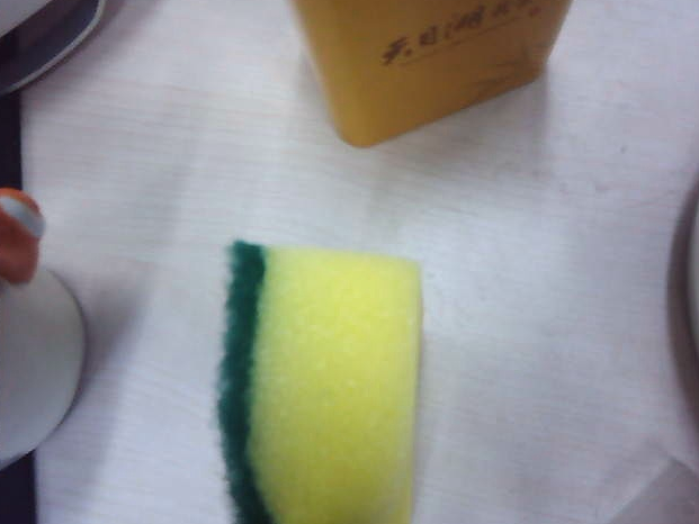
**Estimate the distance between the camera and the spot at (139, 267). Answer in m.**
0.200

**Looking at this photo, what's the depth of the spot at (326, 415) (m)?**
0.079

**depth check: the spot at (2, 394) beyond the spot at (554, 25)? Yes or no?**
no

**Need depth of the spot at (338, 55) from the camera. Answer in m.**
0.145

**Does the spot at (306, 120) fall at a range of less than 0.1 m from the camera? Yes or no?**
no

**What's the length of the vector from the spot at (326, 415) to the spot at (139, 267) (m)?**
0.145

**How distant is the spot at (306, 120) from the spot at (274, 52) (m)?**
0.035

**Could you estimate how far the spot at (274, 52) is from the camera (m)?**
0.213

